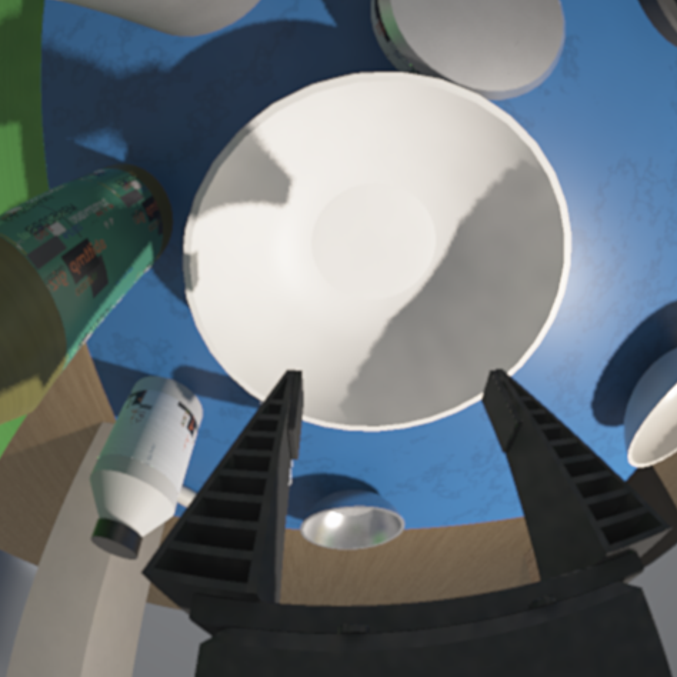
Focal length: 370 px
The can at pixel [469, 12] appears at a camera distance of 9.8 centimetres.
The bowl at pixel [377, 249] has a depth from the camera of 19.1 centimetres.
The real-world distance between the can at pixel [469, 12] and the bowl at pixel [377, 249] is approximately 12.7 centimetres.
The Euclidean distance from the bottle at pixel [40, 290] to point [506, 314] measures 20.3 centimetres.
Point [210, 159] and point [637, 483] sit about 196.2 centimetres from each other.
